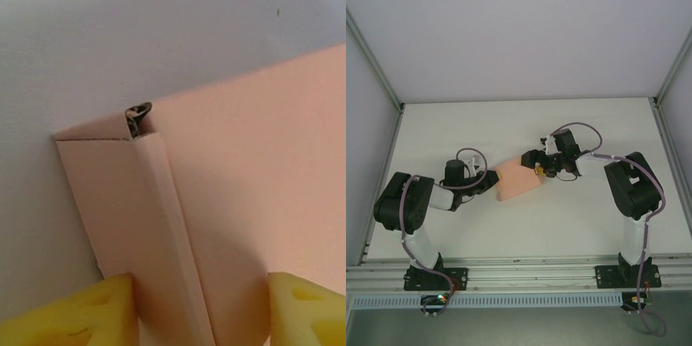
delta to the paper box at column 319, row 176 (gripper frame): right 3.3cm; up 1.5cm; forward 2.8cm
